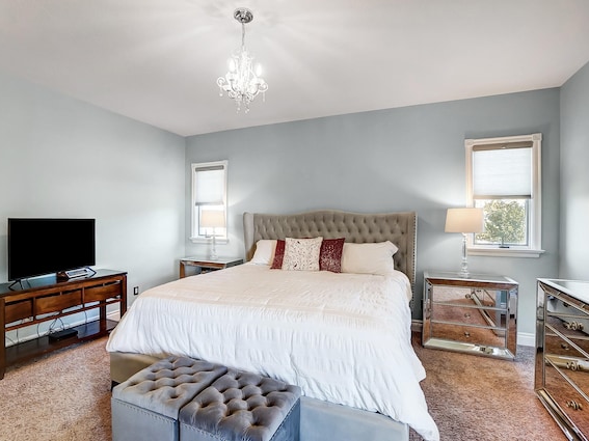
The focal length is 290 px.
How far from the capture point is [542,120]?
3.17 metres

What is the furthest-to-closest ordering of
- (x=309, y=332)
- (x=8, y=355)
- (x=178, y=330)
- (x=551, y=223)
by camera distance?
(x=551, y=223) → (x=8, y=355) → (x=178, y=330) → (x=309, y=332)

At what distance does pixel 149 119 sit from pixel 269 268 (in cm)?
276

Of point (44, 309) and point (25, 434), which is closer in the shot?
point (25, 434)

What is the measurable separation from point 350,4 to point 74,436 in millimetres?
3250

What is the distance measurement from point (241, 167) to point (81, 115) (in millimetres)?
2094

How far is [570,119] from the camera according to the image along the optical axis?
9.56 ft

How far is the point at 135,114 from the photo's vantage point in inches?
155

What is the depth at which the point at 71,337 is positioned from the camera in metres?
3.00

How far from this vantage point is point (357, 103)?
141 inches

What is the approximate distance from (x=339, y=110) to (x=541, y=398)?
3.46m

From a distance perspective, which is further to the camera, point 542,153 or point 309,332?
point 542,153

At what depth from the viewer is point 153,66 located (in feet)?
8.86

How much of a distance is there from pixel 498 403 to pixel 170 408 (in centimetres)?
227

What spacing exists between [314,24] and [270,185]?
8.19 feet

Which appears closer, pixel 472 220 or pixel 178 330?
pixel 178 330

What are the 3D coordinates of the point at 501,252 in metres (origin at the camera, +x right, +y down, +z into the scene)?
(2.31, 0.36, 3.26)

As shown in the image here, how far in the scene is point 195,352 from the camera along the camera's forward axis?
1897 millimetres

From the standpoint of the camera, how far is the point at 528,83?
302cm

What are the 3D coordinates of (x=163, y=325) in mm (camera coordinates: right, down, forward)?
(-911, 729, 2012)

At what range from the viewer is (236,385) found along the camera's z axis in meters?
1.54

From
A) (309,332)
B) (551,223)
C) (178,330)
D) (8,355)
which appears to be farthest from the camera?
(551,223)

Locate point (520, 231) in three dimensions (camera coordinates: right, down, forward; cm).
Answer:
(257, 13, 331)
